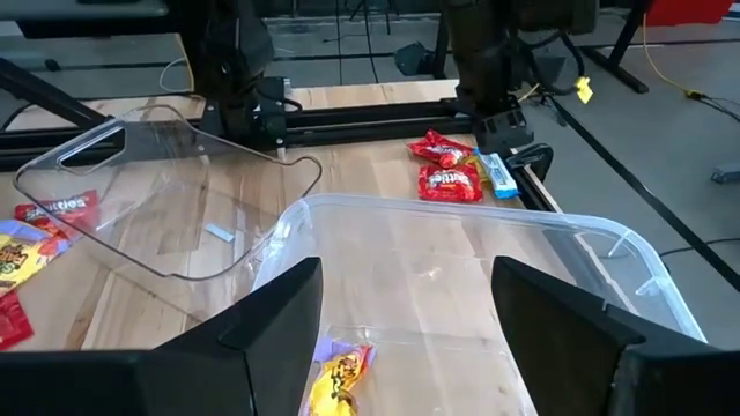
**Which way should I jog the tool to line it up with the red packet located at 16,331, left or right?**
left

**Please estimate how far the red packet located at 16,331 lies ahead of the gripper tips along its pointing axis. I need it in mm. Leave out the unit.**
184

**How much should the hand move up or down, in its own frame, to line up with the red packet located at 16,331, in mm? Leave out the unit. Count up as positive.**
-171

